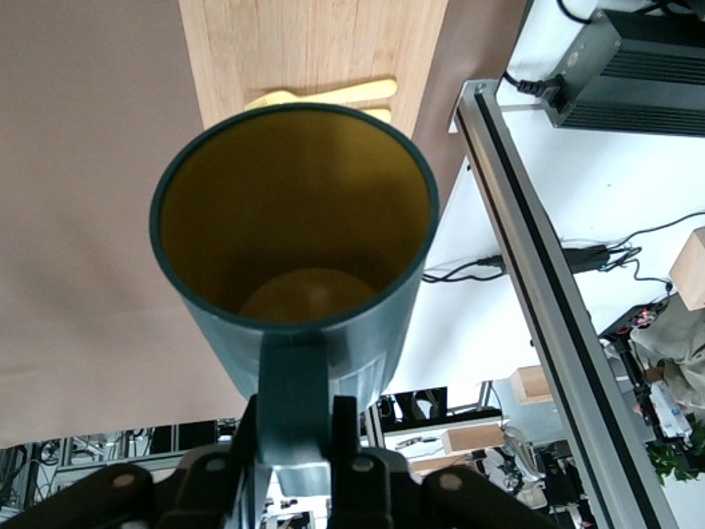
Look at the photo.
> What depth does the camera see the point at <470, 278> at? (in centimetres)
Approx. 101.2 cm
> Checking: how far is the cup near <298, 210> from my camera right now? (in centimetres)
Approx. 20.6 cm
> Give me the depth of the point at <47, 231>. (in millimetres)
Approx. 677 mm
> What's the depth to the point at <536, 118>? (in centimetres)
Approx. 65.4 cm
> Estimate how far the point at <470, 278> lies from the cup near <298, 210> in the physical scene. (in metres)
Approx. 0.845 m
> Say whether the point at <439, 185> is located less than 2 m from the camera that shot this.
Yes
